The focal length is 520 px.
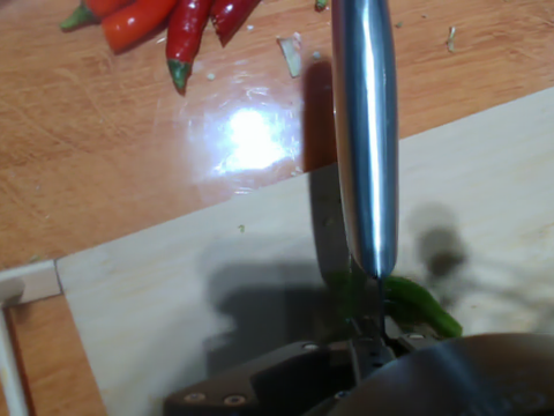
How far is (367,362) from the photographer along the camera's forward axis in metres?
0.12

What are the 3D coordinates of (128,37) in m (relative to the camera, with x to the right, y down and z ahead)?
(-0.081, -0.093, 0.289)

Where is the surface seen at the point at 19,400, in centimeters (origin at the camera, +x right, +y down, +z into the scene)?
(-13.8, 10.3, 28.3)

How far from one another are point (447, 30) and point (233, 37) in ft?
0.42

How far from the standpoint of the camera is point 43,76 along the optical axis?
0.30 m

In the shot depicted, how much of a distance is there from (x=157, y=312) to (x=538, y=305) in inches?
8.45

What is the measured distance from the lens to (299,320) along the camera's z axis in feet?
0.94

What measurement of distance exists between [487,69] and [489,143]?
0.05 m

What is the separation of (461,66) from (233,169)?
0.15m

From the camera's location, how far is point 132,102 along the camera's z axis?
300 millimetres

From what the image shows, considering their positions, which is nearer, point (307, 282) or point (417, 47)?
point (307, 282)

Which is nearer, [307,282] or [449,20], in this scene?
[307,282]

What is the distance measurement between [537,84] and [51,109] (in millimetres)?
285

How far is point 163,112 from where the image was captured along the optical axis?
301mm

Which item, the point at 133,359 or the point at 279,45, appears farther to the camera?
the point at 279,45

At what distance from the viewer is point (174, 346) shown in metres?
0.28

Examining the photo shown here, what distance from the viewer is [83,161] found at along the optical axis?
0.30 metres

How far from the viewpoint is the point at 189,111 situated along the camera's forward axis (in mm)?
302

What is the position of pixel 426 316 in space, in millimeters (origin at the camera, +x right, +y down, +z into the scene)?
(84, 61, 292)

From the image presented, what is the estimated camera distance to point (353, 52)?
17.7cm

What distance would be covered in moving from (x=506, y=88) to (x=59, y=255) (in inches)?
10.97
